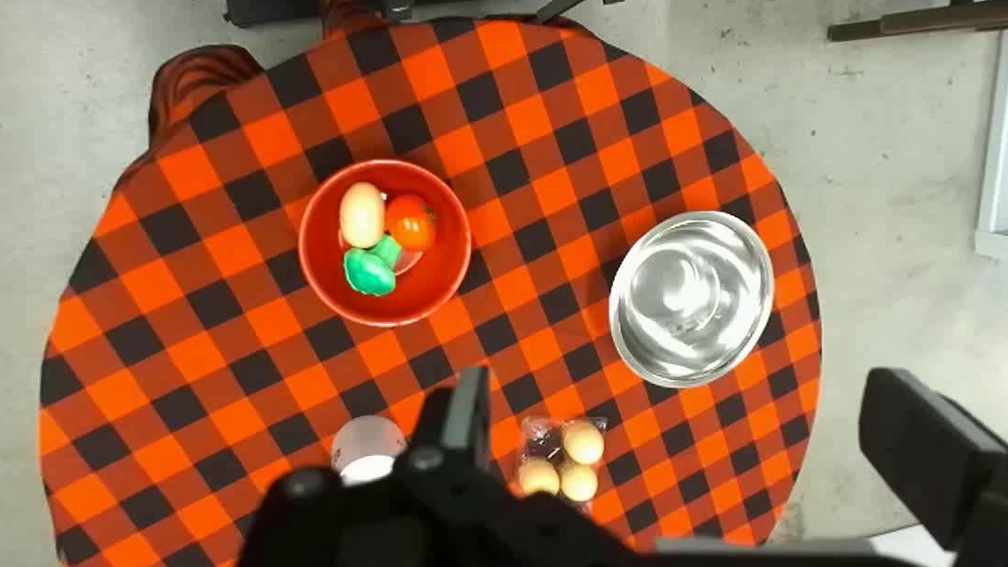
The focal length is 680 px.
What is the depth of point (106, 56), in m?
1.240
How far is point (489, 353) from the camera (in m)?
0.763
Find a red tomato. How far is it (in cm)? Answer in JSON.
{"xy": [411, 224], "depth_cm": 65.8}
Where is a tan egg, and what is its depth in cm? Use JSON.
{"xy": [530, 474], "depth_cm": 76.0}
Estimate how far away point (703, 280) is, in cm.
78.6
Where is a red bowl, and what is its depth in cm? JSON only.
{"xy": [427, 284], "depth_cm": 70.6}
